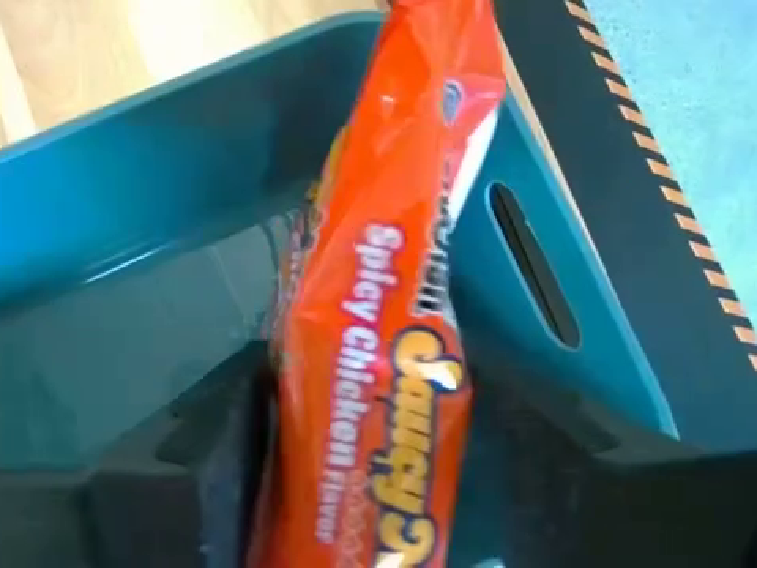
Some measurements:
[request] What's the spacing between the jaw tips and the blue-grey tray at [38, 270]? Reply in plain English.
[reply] Approximately 4.5 in.
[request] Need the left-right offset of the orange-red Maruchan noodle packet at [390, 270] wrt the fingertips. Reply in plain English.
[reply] About 0.1 in right, I think.
